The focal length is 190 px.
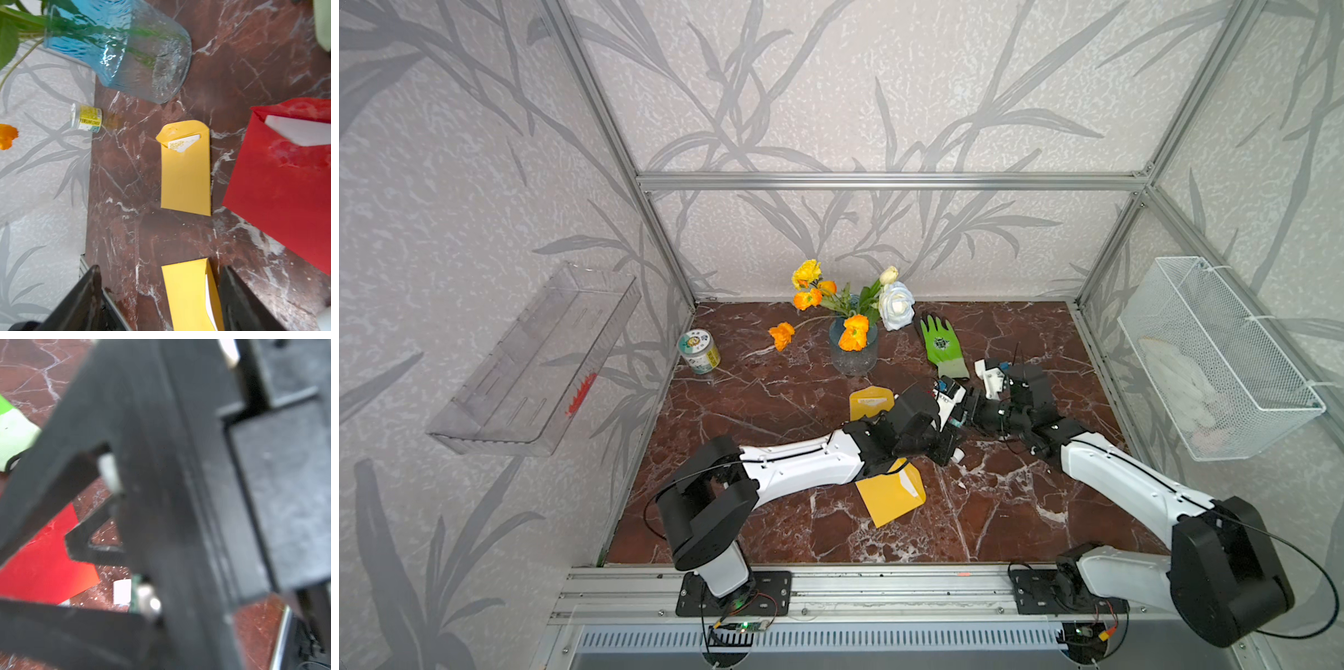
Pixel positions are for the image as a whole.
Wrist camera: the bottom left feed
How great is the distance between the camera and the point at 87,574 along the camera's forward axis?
0.218 m

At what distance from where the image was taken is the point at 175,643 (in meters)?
0.036

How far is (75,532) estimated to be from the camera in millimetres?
114

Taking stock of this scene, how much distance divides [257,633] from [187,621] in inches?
12.18

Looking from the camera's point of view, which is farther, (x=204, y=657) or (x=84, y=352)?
(x=84, y=352)

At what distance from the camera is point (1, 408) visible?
9.92 inches

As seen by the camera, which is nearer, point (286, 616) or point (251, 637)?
point (251, 637)

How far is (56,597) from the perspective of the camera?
199 millimetres

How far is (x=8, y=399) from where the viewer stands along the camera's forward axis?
0.278 meters

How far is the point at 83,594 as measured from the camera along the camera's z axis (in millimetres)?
210

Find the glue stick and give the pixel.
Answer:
(109, 471)

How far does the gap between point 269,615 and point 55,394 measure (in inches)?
19.17

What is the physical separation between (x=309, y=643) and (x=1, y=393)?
1.937ft

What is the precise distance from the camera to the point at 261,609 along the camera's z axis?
29.0 centimetres

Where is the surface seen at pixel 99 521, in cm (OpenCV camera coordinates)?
(-4.0, 1.0, 11.3)

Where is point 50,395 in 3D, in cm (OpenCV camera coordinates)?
(-19.3, -17.1, 31.0)

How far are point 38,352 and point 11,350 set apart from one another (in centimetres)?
4.1
